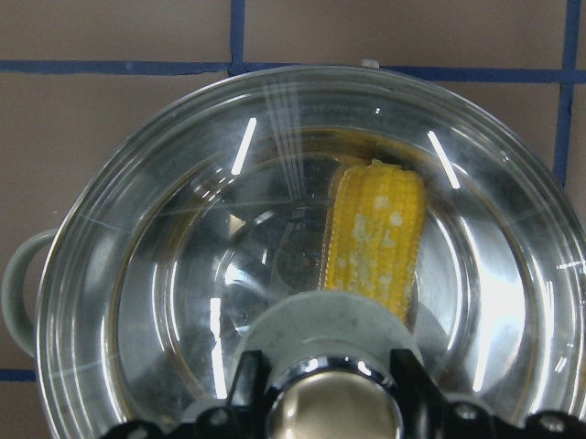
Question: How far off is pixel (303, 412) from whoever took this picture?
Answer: About 12.1 cm.

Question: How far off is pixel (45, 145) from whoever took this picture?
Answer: About 31.6 cm.

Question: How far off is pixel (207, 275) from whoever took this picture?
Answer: About 25.5 cm.

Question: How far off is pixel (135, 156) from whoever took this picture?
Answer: About 17.8 cm.

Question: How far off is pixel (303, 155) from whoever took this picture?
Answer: About 21.9 cm.

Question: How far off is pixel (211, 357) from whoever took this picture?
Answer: About 25.2 cm.

